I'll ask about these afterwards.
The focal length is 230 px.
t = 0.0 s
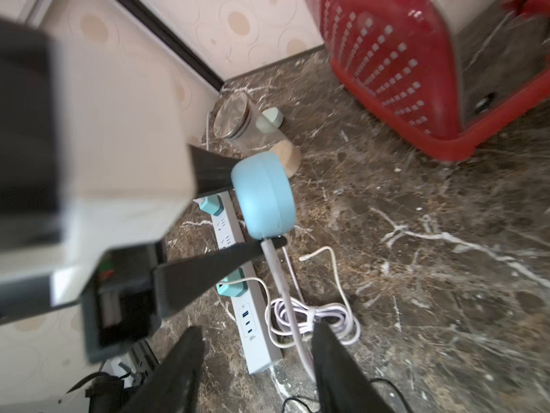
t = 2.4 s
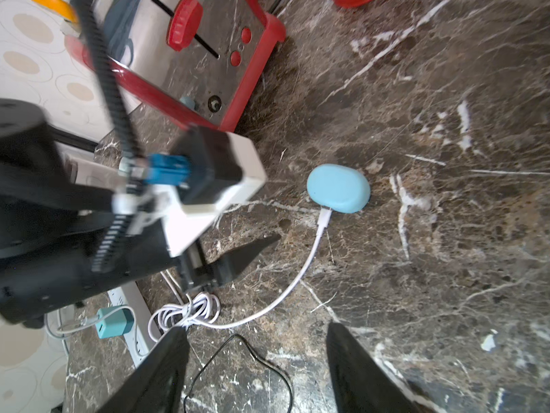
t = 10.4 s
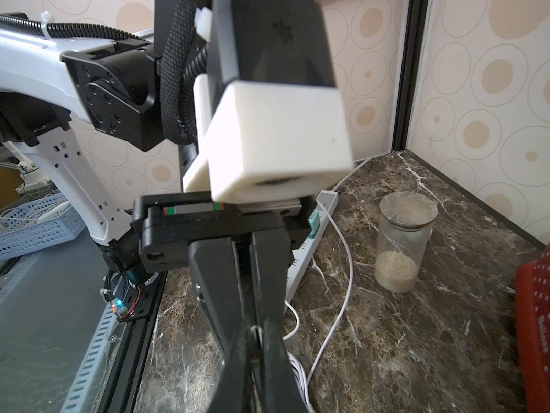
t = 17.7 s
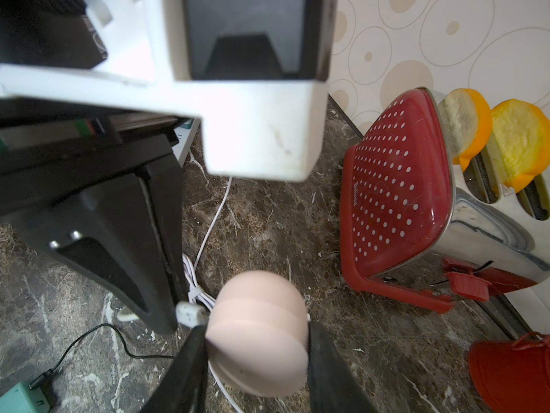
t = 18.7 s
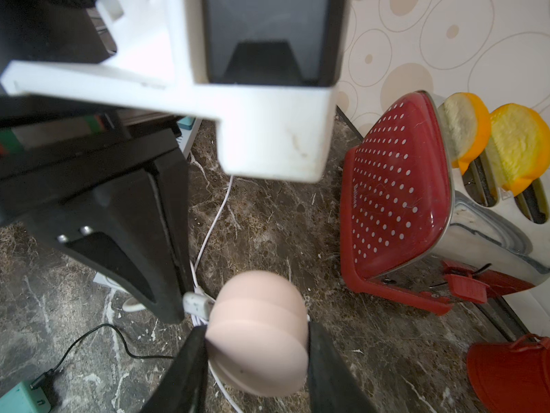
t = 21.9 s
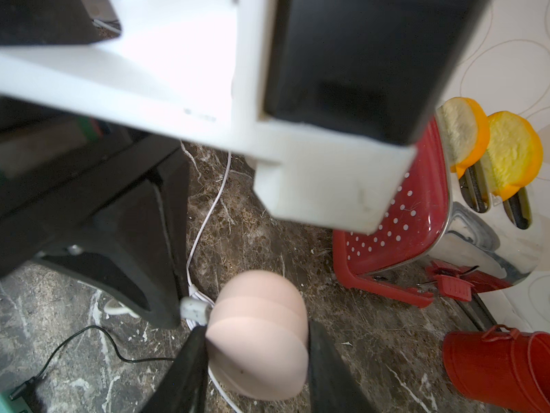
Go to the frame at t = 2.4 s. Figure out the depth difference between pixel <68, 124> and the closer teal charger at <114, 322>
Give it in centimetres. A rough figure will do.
32 cm
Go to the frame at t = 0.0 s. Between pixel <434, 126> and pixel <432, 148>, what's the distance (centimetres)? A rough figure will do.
3 cm
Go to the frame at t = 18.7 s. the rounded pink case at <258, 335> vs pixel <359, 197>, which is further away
pixel <359, 197>
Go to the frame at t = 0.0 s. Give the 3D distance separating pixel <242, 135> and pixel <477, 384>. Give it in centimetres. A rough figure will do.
35 cm
